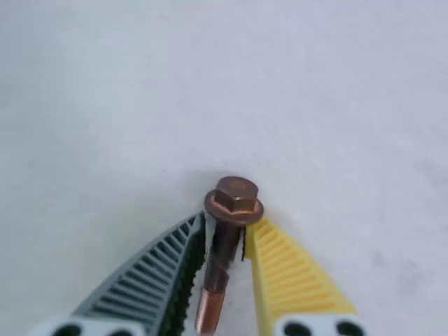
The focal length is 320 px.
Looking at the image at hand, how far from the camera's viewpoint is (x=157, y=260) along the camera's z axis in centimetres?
9.6

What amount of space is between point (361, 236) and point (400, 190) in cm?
2.3

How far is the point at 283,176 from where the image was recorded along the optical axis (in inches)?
4.68

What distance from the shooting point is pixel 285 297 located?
8.5cm

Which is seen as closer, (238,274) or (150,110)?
(150,110)

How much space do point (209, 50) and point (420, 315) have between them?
0.14 m

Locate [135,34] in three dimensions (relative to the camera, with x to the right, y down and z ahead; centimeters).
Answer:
(-2.9, -4.4, 10.4)

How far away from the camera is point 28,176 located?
12.1 centimetres

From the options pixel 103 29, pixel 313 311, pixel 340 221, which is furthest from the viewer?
pixel 340 221

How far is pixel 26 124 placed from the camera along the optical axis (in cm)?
11.5

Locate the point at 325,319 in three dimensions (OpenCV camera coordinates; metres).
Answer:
(0.025, 0.037, 0.078)

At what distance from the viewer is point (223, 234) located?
0.370 feet

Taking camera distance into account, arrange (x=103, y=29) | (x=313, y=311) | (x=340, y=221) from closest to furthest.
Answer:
(x=313, y=311) < (x=103, y=29) < (x=340, y=221)

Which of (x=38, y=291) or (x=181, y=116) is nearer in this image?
(x=181, y=116)

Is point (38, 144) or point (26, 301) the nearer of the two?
point (38, 144)

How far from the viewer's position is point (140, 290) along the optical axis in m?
0.09

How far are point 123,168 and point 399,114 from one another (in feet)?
0.33

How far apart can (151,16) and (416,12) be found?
83 mm

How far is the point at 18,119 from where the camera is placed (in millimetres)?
114

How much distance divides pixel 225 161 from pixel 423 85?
0.07 meters

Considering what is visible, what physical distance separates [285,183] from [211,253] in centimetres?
3.9

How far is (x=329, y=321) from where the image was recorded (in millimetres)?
78

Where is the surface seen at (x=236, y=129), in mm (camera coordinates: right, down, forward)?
(4, -14, 112)
